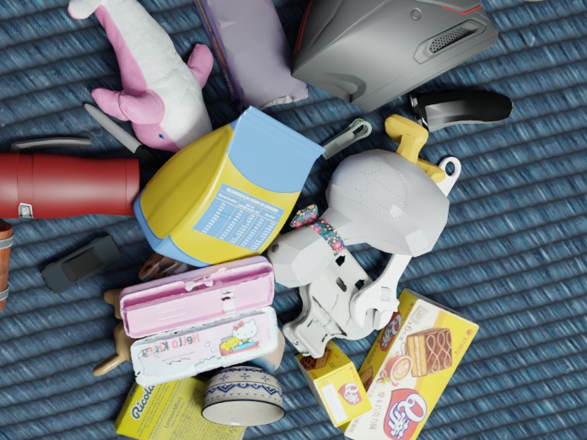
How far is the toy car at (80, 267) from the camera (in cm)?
105.1
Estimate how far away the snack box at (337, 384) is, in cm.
111.1
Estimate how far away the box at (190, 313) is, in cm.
100.9
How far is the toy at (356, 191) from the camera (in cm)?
101.0
